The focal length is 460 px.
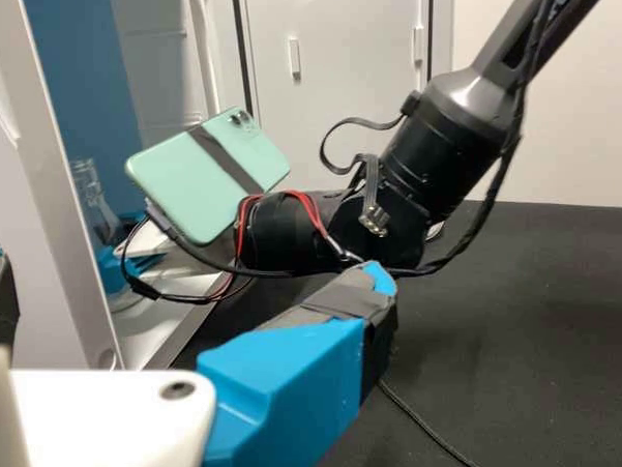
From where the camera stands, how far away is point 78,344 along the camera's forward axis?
29.7 centimetres

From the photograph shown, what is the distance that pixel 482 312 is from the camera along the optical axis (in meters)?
0.439

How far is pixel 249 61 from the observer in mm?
468

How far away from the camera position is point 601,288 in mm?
460

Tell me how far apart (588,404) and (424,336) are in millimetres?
127

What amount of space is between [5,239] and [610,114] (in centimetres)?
67.1

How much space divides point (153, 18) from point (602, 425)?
49.0 centimetres

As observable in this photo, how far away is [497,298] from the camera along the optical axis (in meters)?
0.457

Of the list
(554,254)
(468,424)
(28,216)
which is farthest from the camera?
(554,254)

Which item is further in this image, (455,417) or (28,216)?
(455,417)

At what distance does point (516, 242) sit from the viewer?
22.33 inches

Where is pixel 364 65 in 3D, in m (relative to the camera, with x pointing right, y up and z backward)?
(0.058, 0.181, -0.500)

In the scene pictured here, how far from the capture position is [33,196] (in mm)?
257

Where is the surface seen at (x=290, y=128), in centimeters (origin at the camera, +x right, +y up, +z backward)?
(-2.3, 11.5, -50.5)

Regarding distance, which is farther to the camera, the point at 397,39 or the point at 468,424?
the point at 397,39

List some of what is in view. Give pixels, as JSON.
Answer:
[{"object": "flask", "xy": [89, 198]}]

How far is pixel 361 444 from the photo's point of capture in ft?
1.020

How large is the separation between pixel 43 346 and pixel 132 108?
0.883ft
